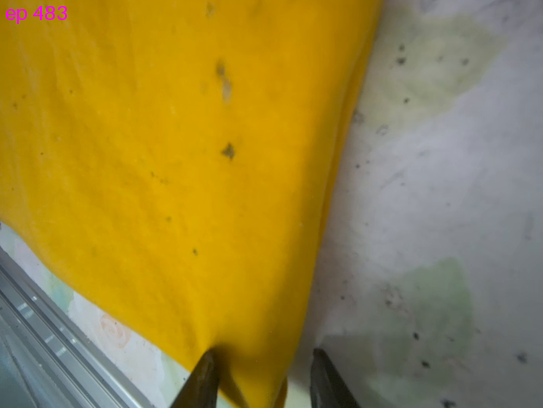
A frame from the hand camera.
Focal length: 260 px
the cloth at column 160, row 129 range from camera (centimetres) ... 9.0
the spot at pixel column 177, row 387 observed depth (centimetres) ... 13.5
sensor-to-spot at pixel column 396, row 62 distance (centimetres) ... 7.0
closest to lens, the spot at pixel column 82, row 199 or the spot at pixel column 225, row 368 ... spot at pixel column 225, row 368
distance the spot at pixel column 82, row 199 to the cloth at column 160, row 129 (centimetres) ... 6.0
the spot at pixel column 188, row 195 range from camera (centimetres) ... 8.9
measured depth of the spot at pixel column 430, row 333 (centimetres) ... 7.6
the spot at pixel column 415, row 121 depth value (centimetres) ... 7.0
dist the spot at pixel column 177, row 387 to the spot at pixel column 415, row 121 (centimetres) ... 15.6
